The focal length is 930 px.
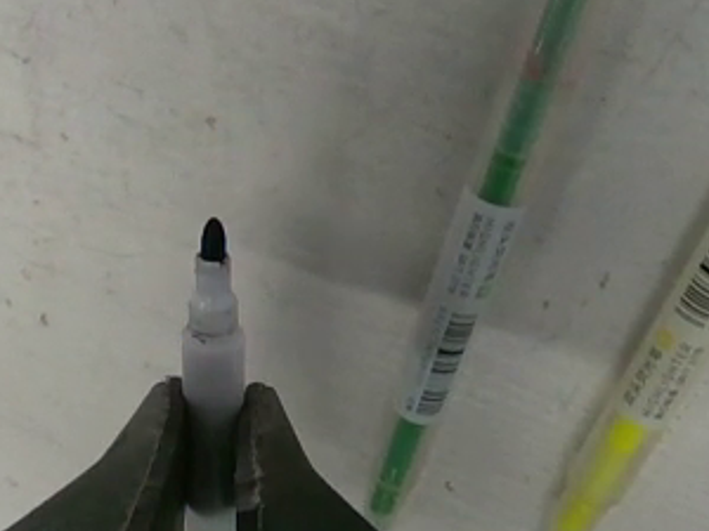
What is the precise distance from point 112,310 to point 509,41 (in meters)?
0.103

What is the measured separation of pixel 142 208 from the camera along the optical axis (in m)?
0.177

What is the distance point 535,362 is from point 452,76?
5.3cm

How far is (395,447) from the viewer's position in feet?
0.584

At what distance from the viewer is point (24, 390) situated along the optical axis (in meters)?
0.220

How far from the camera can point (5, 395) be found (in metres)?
0.224

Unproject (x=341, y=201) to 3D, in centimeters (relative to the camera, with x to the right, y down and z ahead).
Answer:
(-0.3, -1.1, 16.1)

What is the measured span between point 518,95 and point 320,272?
53 millimetres

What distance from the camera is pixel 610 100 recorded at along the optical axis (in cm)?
13.6

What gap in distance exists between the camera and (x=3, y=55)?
0.169 metres

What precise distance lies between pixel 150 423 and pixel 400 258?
0.059 m

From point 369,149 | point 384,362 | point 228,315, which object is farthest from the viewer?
point 384,362

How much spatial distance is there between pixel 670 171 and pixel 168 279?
9.6 cm

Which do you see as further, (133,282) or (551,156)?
(133,282)

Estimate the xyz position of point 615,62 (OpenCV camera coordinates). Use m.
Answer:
(0.036, -0.028, 0.133)

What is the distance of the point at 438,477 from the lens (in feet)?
0.618

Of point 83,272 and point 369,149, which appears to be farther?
point 83,272

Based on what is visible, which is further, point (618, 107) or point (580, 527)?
point (580, 527)

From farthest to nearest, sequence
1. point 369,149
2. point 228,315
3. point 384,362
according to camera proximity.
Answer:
point 384,362 → point 369,149 → point 228,315

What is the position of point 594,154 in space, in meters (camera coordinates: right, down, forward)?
(0.035, -0.016, 0.142)

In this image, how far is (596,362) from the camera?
0.162m

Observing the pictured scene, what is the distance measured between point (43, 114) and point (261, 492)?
0.342ft

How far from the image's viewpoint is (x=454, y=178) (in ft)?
0.501
